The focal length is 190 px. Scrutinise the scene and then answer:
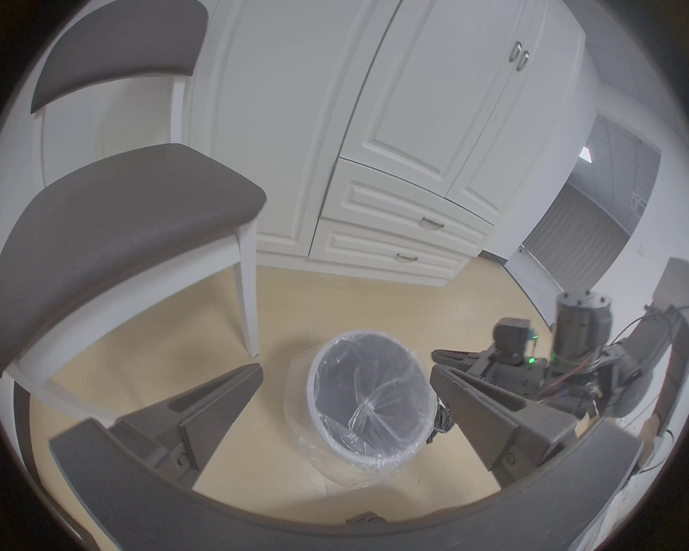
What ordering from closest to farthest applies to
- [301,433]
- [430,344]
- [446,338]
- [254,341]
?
[301,433] < [254,341] < [430,344] < [446,338]

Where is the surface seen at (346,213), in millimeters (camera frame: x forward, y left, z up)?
(567, -7, 197)

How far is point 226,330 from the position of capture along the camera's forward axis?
470 mm

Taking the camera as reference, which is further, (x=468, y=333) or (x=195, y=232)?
(x=468, y=333)

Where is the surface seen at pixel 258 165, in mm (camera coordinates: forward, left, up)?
(423, 227, 294)

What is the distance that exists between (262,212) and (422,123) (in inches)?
21.03

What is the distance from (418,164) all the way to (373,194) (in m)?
0.173

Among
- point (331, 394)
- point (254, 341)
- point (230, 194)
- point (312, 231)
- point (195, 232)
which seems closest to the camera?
point (195, 232)

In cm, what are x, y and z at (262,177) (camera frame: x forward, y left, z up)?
(45.0, 22.3, 27.2)

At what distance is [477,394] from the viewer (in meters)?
0.053

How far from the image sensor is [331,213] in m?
0.560

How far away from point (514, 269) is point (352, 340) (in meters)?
2.916

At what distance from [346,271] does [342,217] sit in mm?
266

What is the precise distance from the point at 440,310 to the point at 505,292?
115.3cm

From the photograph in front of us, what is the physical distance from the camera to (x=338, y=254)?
2.298 feet

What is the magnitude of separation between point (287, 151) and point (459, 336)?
3.243 ft

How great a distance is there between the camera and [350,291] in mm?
757

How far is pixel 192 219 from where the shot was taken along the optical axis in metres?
0.125

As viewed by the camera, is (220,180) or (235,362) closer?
(220,180)

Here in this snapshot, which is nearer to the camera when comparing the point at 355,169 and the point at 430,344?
the point at 355,169

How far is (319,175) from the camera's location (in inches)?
18.76

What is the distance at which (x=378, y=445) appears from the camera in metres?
0.254

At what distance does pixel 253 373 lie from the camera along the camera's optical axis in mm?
83
